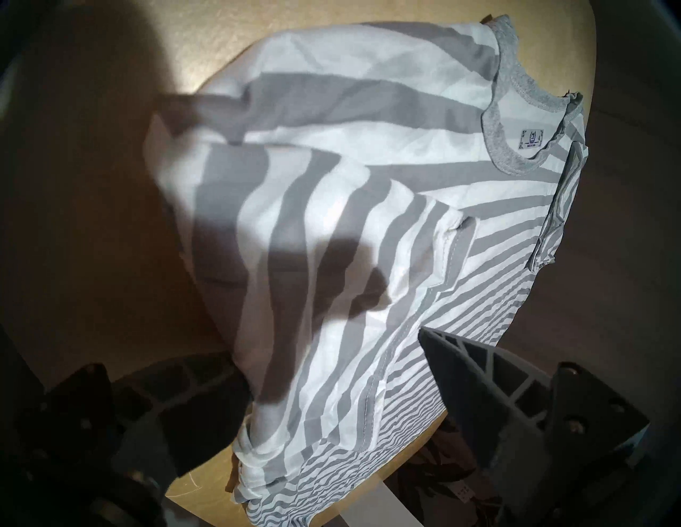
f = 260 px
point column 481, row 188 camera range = 0.160 m.
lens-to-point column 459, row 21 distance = 0.089 m.
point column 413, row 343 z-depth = 0.217 m.
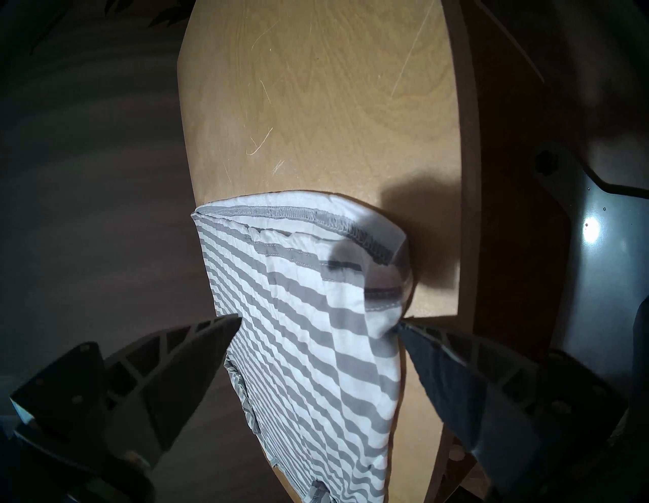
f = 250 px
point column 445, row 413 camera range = 0.074 m.
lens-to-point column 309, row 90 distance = 0.135 m.
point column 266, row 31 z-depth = 0.158 m.
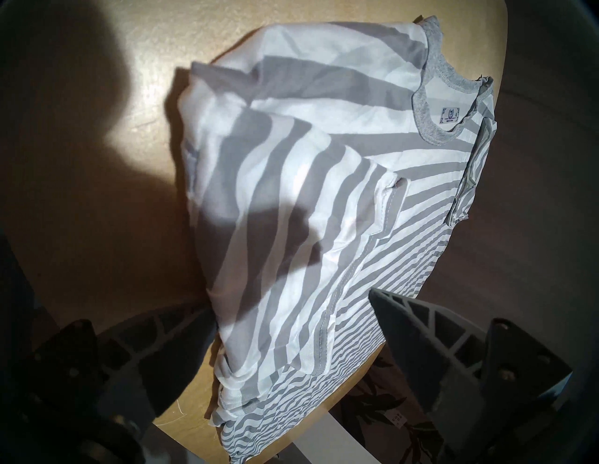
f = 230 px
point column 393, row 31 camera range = 0.090 m.
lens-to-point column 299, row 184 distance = 0.106 m.
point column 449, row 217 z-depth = 0.382 m.
